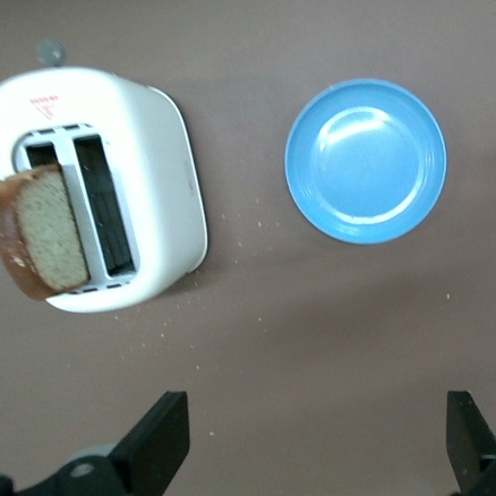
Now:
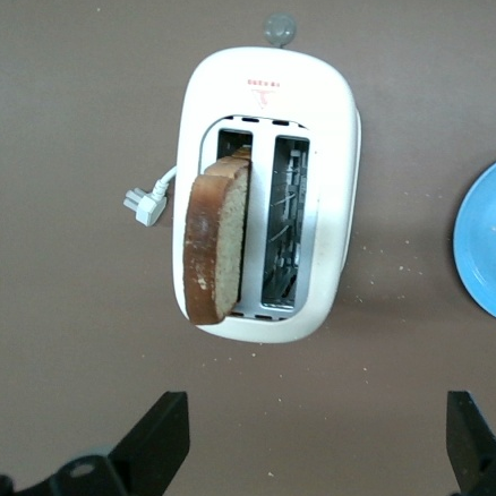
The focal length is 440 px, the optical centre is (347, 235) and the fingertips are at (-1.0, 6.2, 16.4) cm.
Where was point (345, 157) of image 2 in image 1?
[134, 139]
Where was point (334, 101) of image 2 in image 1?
[107, 96]
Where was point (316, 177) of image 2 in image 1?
[115, 162]
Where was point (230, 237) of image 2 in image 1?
[49, 226]
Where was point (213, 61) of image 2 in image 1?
out of view
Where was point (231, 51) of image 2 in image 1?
[10, 81]
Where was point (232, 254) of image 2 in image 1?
[60, 240]
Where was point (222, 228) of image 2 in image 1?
[28, 217]
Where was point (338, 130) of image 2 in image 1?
[119, 119]
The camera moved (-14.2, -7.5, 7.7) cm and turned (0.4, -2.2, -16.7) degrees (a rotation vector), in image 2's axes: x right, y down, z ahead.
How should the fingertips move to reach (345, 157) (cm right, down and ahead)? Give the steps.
In image 1: (134, 139)
Lens distortion: small
Corrected for the turn = (134, 139) rotated by (-0.4, 2.2, 16.7) degrees = (190, 90)
Shift in x = 190 - 345 = -155 px
Pixels from centre = 190 - 347 = -157 px
Depth = (focal length * move right - pixels from centre * move ahead) / shift = (440 * (-14.2) - (-157) * 7.7) / (-155) = (-6248 - (-1208.9)) / (-155) = -5039.1 / (-155) = 32.5 cm
Right of the camera = (x - centre x) * depth / focal length = (345 - 347) * 32.5 / 440 = -0.1 cm
Down from the camera = (y - centre y) * depth / focal length = (157 - 235) * 32.5 / 440 = -5.8 cm
From the fingertips = (right, down, depth) - fingertips = (-0.1, -5.8, 32.5) - (-1.0, 6.2, 16.4) = (0.9, -12.0, 16.1) cm
Would the fingertips close on that exact spot? no
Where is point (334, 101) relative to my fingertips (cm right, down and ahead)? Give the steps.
In image 1: (107, 96)
Lens distortion: small
Corrected for the turn = (107, 96) rotated by (-0.4, 2.2, 16.7) degrees = (177, 42)
Shift in x = 177 - 334 = -157 px
Pixels from centre = 177 - 347 = -170 px
Depth = (focal length * move right - pixels from centre * move ahead) / shift = (440 * (-14.2) - (-170) * 7.7) / (-157) = (-6248 - (-1309)) / (-157) = -4939 / (-157) = 31.5 cm
Right of the camera = (x - centre x) * depth / focal length = (334 - 347) * 31.5 / 440 = -0.9 cm
Down from the camera = (y - centre y) * depth / focal length = (101 - 235) * 31.5 / 440 = -9.6 cm
From the fingertips = (right, down, depth) - fingertips = (-0.9, -9.6, 31.5) - (-1.0, 6.2, 16.4) = (0.1, -15.8, 15.1) cm
Would the fingertips close on that exact spot? no
